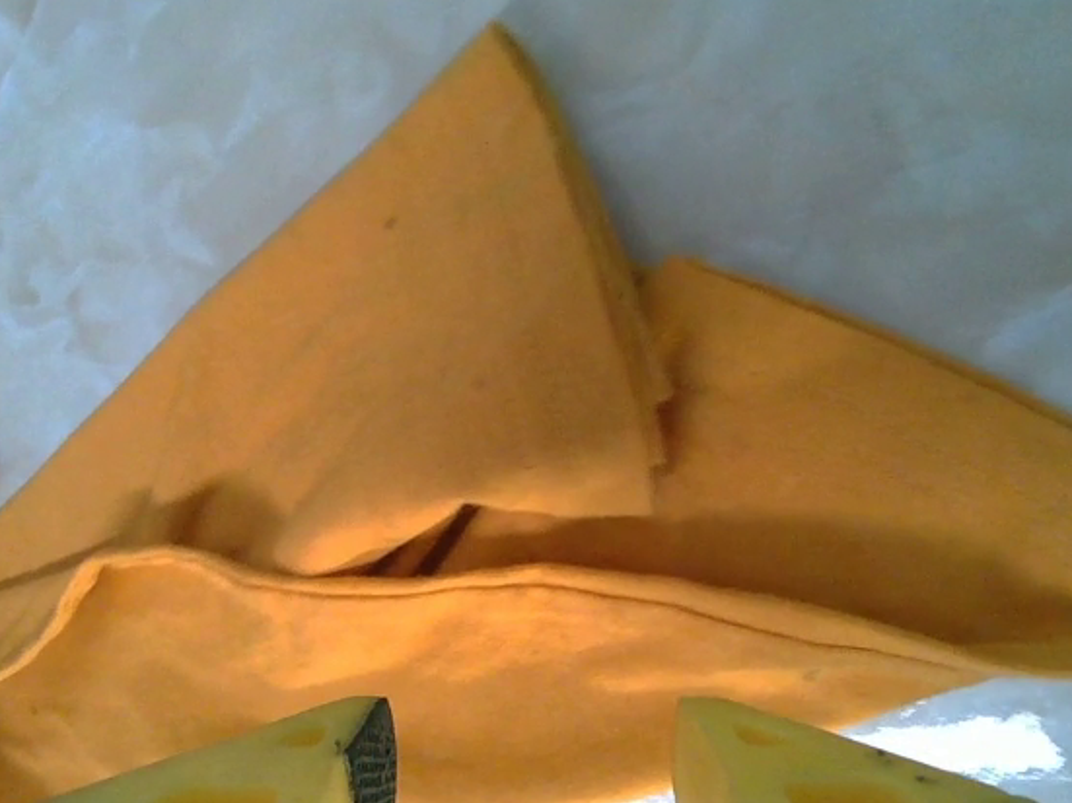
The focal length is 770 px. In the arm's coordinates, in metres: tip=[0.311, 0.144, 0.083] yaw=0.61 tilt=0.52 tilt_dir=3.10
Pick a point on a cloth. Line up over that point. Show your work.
Cloth: at (495, 485)
Going straight down, the gripper lands at: (659, 589)
Gap right in the picture ≈ -0.030 m
Gap up in the picture ≈ 0.020 m
Picture right, in the arm's axes = (cos(yaw), sin(yaw)) = (cos(0.61), sin(0.61)) = (0.820, 0.573)
Picture up, in the arm's axes = (-sin(yaw), cos(yaw)) = (-0.573, 0.820)
Move = gap right × picture right + gap up × picture up = -0.030 × (0.820, 0.573) + 0.020 × (-0.573, 0.820) = (-0.036, -0.001) m
Target = tip + move = (0.311, 0.144) + (-0.036, -0.001) = (0.275, 0.143) m
Length of the move = √((-0.036)² + (-0.001)²) = 0.036 m
Lined up before the move (within 0.02 m)? 0.036 ≥ 0.02, so no
